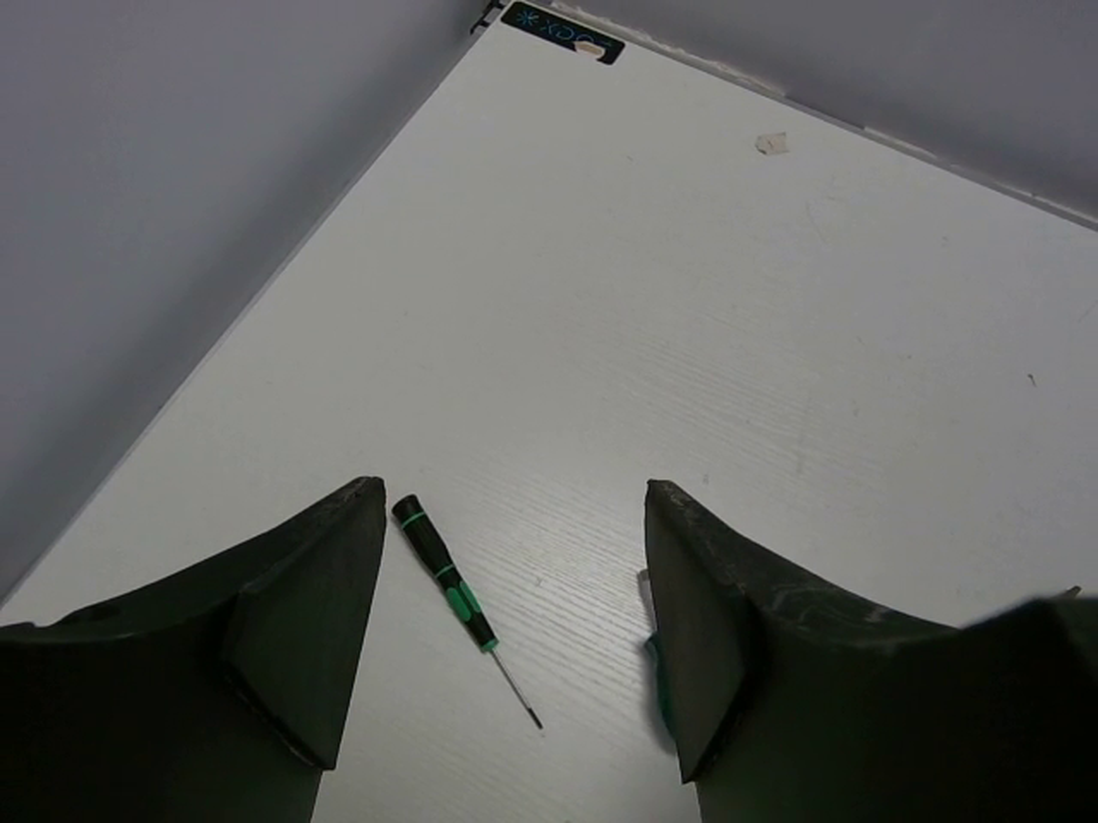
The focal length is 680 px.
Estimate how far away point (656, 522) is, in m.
0.131
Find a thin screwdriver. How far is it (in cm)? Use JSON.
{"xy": [417, 527], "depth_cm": 38.7}
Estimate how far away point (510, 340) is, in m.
0.459
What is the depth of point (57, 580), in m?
0.376
